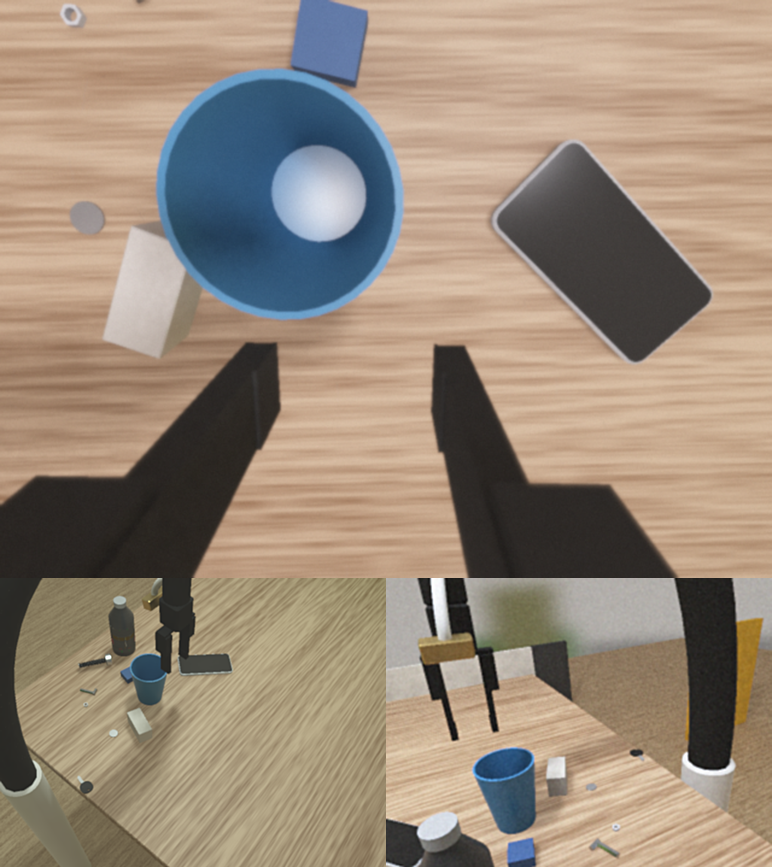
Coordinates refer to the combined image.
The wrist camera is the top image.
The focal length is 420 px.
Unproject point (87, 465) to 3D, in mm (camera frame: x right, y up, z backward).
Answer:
(-212, -125, -299)

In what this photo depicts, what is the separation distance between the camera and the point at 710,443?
0.306m

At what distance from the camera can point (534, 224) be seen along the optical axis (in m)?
0.255

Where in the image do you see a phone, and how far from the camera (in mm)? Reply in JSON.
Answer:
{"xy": [600, 252], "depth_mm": 261}

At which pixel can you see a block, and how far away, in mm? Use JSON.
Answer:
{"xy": [150, 295], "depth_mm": 230}

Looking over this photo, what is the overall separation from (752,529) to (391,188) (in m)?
0.397

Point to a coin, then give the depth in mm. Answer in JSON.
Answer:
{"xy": [87, 217], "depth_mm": 255}

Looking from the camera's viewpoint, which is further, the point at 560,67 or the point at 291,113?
the point at 560,67

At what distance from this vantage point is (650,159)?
0.256 meters

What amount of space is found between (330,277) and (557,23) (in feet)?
0.635

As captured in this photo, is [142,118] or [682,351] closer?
[142,118]

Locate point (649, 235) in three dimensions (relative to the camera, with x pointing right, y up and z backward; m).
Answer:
(0.162, 0.033, -0.259)

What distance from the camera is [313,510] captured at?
31.3cm

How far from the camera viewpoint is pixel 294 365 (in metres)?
0.284

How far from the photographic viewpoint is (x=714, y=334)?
285 mm

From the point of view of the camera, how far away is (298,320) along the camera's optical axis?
0.276m

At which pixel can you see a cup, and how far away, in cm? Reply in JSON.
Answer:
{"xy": [280, 194], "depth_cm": 25.2}

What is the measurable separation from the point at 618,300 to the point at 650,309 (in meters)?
0.022

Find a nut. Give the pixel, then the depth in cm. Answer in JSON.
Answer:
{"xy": [68, 16], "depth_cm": 22.8}

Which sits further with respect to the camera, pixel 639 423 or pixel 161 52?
pixel 639 423

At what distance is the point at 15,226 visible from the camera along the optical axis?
25.7 centimetres

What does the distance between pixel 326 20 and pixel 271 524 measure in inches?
13.14
